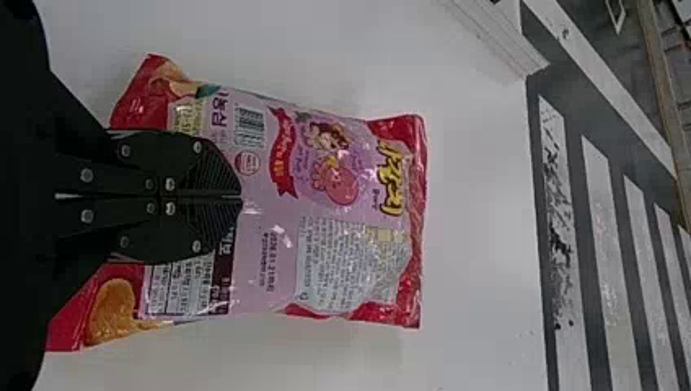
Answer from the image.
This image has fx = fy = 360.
Range to the spot at pixel x=598, y=329? Report lengths in millimetres. Tell me briefly.
Answer:
The camera sees the spot at pixel x=598, y=329 at a depth of 2356 millimeters.
Range to the spot at pixel x=372, y=20? Report lengths in millimetres. Tell me briefly.
Answer:
The camera sees the spot at pixel x=372, y=20 at a depth of 402 millimeters.
Range to the spot at pixel x=424, y=369? Report lengths in millimetres. Tell me briefly.
Answer:
The camera sees the spot at pixel x=424, y=369 at a depth of 332 millimeters.
Range to the spot at pixel x=631, y=320? Report lengths in millimetres. Tell me briefly.
Answer:
The camera sees the spot at pixel x=631, y=320 at a depth of 2756 millimeters.
Range to the spot at pixel x=462, y=194? Report lengths in millimetres. Tell me briefly.
Answer:
The camera sees the spot at pixel x=462, y=194 at a depth of 432 millimeters.
Range to the spot at pixel x=349, y=49? Report lengths in millimetres. Tell me briefly.
Answer:
The camera sees the spot at pixel x=349, y=49 at a depth of 368 millimeters.
